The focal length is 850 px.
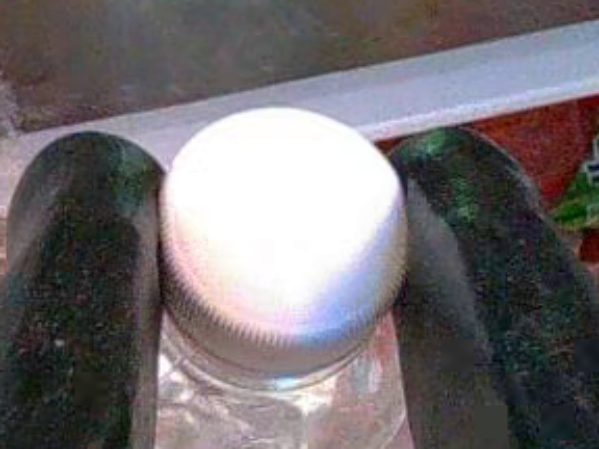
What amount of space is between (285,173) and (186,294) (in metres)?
0.02

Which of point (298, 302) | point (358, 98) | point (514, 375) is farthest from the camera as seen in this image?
point (358, 98)

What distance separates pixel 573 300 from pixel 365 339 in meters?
0.03

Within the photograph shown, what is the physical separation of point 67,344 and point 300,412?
51 millimetres

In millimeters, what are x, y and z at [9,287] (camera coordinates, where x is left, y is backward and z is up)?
(24, -69, -5)

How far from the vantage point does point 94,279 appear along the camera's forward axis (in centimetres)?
6.9

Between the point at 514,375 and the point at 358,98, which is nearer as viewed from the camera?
the point at 514,375

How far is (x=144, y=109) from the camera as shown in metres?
0.33

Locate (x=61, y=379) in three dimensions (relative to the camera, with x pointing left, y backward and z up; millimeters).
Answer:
(17, -61, -11)

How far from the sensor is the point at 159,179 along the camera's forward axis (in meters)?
0.09

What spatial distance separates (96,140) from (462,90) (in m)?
0.26

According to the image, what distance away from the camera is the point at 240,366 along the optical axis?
0.09 meters

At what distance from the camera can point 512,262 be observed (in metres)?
0.07

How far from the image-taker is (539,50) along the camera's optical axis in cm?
34.7

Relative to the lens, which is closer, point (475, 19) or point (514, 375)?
point (514, 375)

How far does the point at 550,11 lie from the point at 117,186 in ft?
1.11

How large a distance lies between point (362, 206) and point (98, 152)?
0.094 ft

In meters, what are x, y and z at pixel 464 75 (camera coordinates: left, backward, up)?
(-0.065, -0.338, 0.059)

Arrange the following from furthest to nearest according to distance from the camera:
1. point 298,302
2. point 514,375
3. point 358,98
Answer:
1. point 358,98
2. point 298,302
3. point 514,375

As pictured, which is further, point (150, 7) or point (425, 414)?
point (150, 7)

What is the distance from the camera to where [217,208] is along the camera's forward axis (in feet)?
0.29

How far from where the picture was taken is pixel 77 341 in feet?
0.21

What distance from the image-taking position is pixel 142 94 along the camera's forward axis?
0.34 meters
